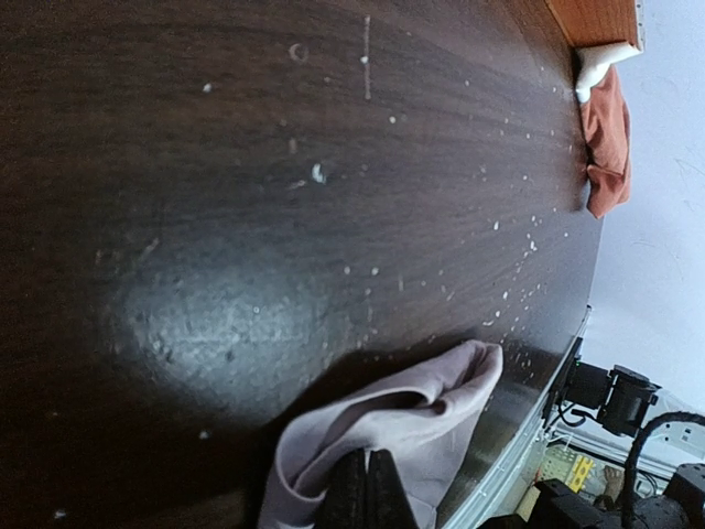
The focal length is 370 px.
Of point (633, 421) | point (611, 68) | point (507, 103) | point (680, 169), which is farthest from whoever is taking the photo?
point (680, 169)

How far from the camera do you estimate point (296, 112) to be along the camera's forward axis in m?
0.058

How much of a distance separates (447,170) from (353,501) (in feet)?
0.286

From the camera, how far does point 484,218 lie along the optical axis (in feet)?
0.414

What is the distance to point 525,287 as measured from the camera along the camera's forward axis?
19.1 centimetres

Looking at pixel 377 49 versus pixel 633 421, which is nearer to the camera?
pixel 377 49

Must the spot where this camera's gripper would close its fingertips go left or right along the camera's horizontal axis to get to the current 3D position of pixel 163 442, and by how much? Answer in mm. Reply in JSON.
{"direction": "left", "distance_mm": 34}

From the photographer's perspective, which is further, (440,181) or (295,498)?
(440,181)

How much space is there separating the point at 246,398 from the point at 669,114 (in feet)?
2.518

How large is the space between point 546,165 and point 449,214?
0.115 m

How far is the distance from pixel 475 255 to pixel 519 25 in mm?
102

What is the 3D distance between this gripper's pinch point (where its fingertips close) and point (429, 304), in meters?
0.050

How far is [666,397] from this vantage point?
1.191 ft

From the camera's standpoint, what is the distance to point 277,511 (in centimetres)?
7.2

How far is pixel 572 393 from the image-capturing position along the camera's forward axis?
1.496 ft

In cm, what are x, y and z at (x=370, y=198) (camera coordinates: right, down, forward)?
(0.2, -1.6, 7.8)

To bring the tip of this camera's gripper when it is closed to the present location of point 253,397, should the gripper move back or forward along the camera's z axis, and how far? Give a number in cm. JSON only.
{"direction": "back", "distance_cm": 2.8}

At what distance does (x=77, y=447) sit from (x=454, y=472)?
0.138 metres

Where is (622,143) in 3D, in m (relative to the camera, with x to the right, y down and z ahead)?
(0.239, -0.121, 0.269)

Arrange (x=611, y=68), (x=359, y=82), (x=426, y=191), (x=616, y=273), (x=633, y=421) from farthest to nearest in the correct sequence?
(x=616, y=273)
(x=633, y=421)
(x=611, y=68)
(x=426, y=191)
(x=359, y=82)

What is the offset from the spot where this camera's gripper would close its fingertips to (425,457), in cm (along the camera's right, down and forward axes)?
(2.1, 1.2, 2.5)

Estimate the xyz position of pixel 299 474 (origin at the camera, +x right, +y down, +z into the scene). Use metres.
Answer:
(-0.015, 0.047, 0.079)

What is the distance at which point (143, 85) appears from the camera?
0.038 m

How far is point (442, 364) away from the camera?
0.113 metres

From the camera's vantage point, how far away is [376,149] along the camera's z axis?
0.247ft

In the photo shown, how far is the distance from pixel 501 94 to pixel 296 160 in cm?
9.7

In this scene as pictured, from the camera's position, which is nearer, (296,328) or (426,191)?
(296,328)
